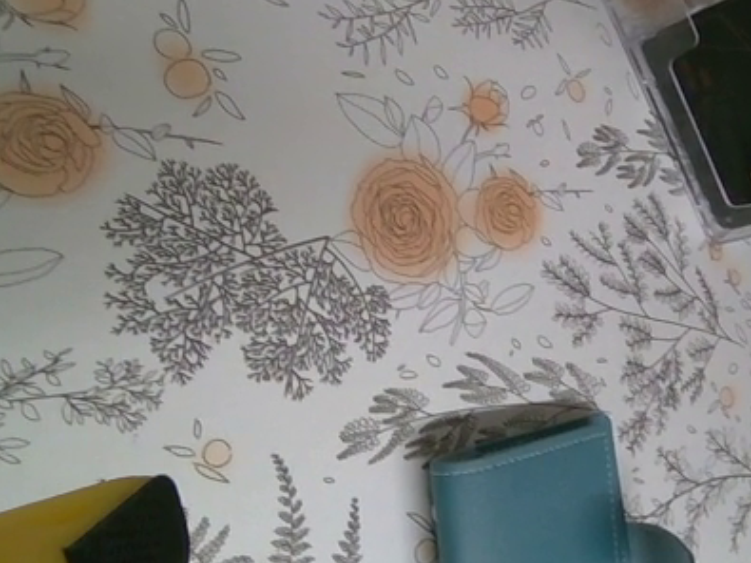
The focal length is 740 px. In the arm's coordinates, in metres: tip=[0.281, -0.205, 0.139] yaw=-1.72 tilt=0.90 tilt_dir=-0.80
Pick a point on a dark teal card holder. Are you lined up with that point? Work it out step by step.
Dark teal card holder: pixel (540, 554)
Going straight down, the gripper lands at: (193, 459)
Gap right in the picture ≈ 0.104 m
Gap up in the picture ≈ -0.034 m
Picture right, in the arm's axes = (cos(yaw), sin(yaw)) = (cos(-1.72), sin(-1.72)) = (-0.149, -0.989)
Picture up, in the arm's axes = (-sin(yaw), cos(yaw)) = (0.989, -0.149)
Move = gap right · picture right + gap up · picture up = 0.104 · (-0.149, -0.989) + (-0.034) · (0.989, -0.149) = (-0.049, -0.098) m
Goal = tip + move = (0.281, -0.205) + (-0.049, -0.098) = (0.232, -0.303) m
Distance to move = √((-0.049)² + (-0.098)²) = 0.110 m
Lined up (within 0.02 m)? 0.110 ≥ 0.02, so no
